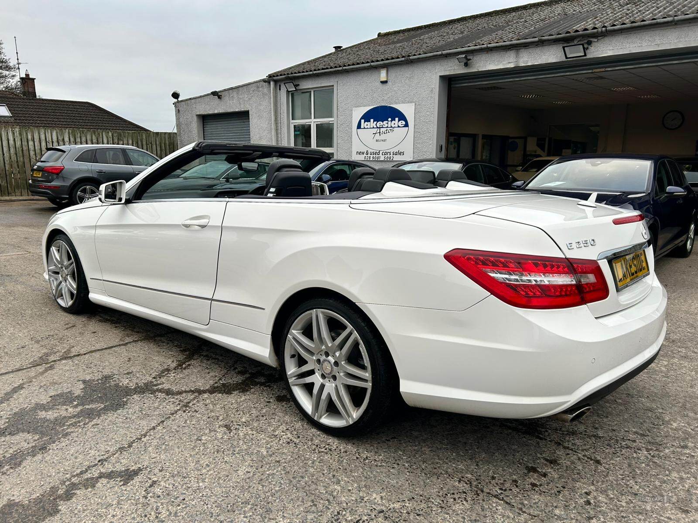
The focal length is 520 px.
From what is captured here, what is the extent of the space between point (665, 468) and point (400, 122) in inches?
478

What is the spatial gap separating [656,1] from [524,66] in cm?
331

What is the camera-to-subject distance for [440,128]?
42.4 ft

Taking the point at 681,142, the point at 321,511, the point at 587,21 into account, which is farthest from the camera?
the point at 681,142

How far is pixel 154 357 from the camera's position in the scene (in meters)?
3.48

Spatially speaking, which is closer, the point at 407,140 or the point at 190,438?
the point at 190,438

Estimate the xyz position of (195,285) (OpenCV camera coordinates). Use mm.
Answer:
(-893, 138, 3043)

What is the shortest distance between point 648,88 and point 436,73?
24.9ft

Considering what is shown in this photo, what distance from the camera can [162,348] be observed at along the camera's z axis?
366cm

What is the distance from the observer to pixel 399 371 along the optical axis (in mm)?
2164

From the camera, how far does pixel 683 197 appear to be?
21.8 ft

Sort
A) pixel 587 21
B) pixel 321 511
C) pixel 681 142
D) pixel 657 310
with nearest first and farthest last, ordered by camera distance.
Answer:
1. pixel 321 511
2. pixel 657 310
3. pixel 587 21
4. pixel 681 142

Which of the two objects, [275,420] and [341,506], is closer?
[341,506]

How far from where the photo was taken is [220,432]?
2.54 meters

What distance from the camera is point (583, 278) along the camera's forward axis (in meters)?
2.02

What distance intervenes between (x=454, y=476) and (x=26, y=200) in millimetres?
17210

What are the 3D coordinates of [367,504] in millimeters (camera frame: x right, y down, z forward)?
(72, 946, 2027)

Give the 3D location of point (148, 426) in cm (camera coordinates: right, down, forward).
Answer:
(-99, 82, 258)

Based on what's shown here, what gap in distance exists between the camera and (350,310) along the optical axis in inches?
90.5

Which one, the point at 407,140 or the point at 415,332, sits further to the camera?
the point at 407,140

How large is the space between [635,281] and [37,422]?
297 centimetres

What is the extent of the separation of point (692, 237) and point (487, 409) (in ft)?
23.8

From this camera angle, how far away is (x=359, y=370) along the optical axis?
2336mm
